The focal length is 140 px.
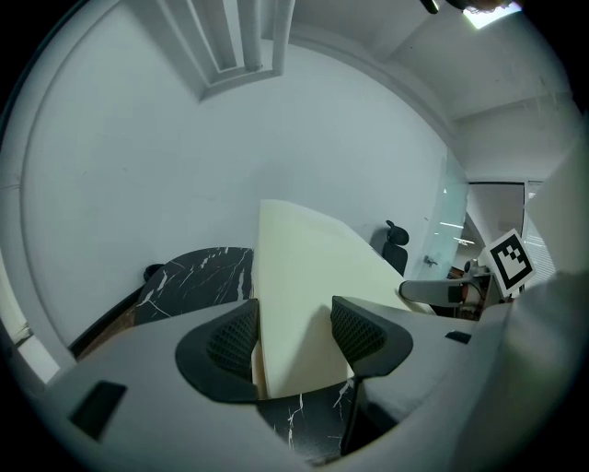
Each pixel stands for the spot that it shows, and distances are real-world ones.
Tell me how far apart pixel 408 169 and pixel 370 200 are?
58.1 cm

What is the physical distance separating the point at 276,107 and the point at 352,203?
3.132 ft

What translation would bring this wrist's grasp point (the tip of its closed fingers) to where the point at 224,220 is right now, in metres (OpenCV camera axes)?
(-0.514, -0.141, 0.812)

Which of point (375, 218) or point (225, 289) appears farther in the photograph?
point (375, 218)

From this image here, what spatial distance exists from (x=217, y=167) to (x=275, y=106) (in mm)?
640

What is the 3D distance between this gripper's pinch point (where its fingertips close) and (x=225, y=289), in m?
0.345

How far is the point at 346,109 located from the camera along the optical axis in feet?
2.924

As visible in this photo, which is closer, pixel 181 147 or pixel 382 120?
pixel 181 147

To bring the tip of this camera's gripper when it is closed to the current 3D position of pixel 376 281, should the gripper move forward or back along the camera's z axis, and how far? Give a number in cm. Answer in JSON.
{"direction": "forward", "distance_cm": 3.4}

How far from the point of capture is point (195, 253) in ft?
1.588

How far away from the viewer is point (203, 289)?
324mm

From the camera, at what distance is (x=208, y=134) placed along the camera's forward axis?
80.5cm

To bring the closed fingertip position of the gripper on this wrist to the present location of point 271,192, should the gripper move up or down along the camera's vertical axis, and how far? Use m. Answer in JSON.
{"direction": "up", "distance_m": 0.339}

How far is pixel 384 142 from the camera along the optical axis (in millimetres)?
976

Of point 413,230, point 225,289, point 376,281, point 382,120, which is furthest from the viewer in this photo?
point 413,230

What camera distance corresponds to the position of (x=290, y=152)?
909mm

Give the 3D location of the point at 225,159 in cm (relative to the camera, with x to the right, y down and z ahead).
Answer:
(-49.9, -52.1, 85.8)

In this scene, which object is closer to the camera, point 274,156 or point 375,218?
point 274,156

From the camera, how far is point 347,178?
990 millimetres

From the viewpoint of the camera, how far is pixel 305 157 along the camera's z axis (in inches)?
36.49

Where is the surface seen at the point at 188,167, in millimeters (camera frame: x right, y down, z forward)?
(-793, -489, 821)

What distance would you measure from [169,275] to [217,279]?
0.143m

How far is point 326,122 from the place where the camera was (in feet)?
2.942

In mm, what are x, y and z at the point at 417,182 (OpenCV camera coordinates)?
(1225, -513, 1078)

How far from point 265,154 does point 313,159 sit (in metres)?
0.345

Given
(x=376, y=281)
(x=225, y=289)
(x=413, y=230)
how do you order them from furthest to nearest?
1. (x=413, y=230)
2. (x=225, y=289)
3. (x=376, y=281)

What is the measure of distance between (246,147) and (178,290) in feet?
3.161
